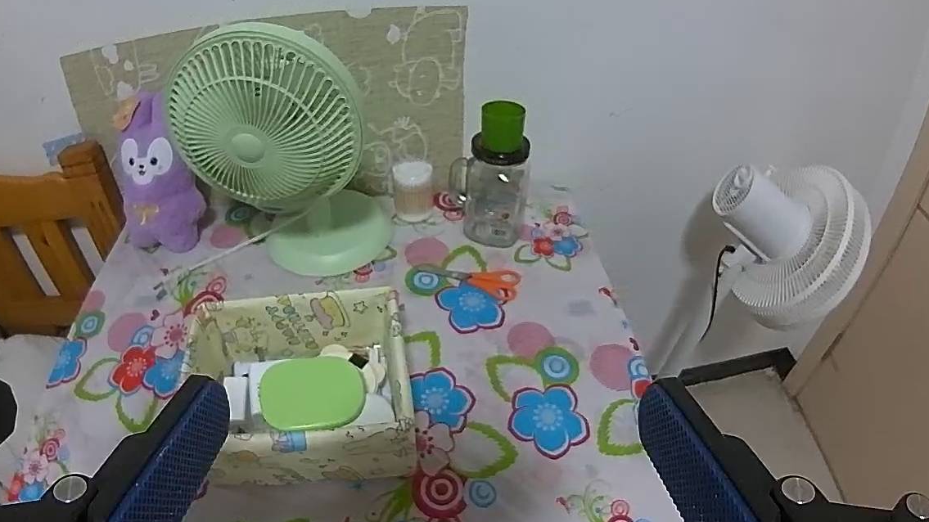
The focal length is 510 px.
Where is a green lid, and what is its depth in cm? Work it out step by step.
Location: (502, 115)
Opposite edges: (502, 153), (503, 100)
Apparent size = √((503 − 502)² + (153 − 100)²) = 53 px
Actual size ≈ 6.3 cm
Distance from the camera = focal length × actual size ÷ apparent size = 510 × 6.3 ÷ 53 = 60.6 cm
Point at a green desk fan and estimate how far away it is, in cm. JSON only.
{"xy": [261, 108], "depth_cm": 43.0}
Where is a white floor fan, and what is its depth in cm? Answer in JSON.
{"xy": [802, 222], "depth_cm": 63.9}
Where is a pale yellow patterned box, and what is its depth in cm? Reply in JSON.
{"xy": [283, 326], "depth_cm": 47.7}
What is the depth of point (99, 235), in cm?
71.1
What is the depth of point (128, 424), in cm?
44.6
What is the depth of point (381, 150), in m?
0.728
